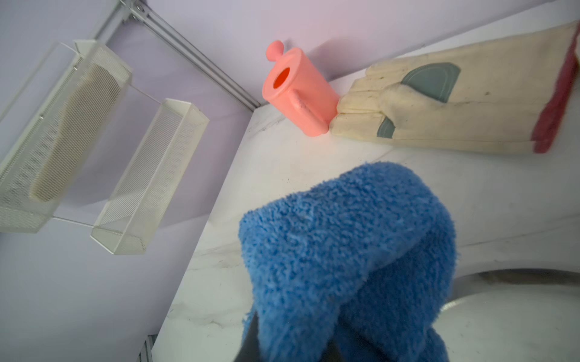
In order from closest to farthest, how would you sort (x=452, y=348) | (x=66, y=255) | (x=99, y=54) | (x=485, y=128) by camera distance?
(x=452, y=348), (x=485, y=128), (x=99, y=54), (x=66, y=255)

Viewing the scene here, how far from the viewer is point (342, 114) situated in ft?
1.13

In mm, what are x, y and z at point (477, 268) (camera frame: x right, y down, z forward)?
(166, 75, 176)

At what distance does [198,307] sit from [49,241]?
0.35 meters

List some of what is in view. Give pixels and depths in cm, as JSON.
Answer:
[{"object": "rag", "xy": [345, 244], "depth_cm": 6.2}]

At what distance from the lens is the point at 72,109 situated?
1.136 feet

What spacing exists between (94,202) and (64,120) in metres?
0.21

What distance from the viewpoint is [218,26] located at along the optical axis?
1.538ft

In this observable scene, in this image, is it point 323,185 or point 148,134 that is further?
point 148,134

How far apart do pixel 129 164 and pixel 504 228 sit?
0.67 meters

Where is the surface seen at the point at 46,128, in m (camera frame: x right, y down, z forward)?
(-0.389, -0.073, 0.327)

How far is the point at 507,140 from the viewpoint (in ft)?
0.60

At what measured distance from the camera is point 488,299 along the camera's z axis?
0.539 ft

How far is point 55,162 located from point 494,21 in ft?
2.27

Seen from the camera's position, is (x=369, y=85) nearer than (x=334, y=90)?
Yes

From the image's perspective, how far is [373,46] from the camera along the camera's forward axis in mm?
367

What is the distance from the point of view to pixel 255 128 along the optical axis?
61.9 centimetres

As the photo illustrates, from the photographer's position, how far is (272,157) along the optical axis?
0.49 meters
